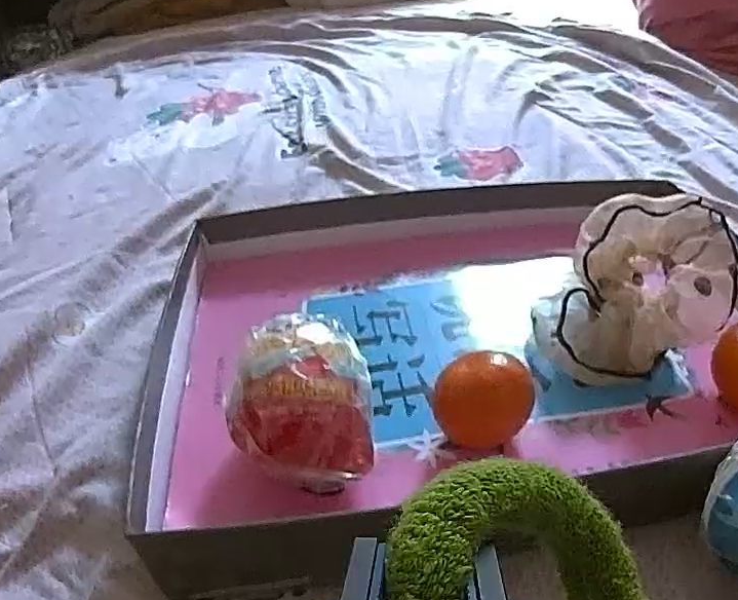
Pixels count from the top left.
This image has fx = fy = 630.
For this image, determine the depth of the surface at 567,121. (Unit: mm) about 538 millimeters
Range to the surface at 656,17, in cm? about 81.6 centimeters
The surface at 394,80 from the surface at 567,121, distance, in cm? about 19.3 centimeters
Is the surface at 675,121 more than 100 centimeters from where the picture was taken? no
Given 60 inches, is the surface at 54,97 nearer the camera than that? yes
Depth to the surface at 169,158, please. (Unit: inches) about 19.9 inches
